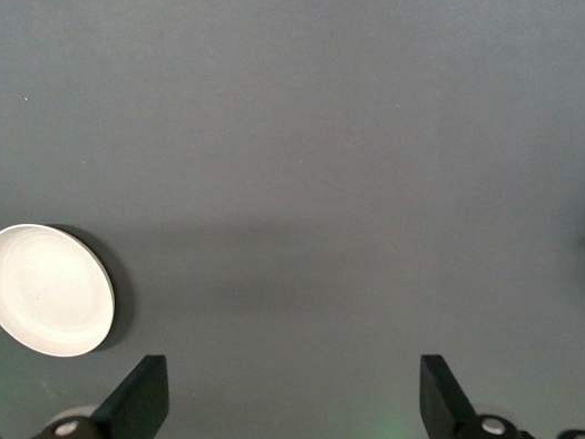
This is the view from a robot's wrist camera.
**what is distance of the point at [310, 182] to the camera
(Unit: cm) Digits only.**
51

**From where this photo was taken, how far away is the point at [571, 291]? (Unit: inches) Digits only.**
19

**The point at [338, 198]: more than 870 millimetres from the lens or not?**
No

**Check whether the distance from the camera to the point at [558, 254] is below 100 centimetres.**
Yes

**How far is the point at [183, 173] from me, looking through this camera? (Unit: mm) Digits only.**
542

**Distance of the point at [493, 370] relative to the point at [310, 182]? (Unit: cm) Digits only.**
34

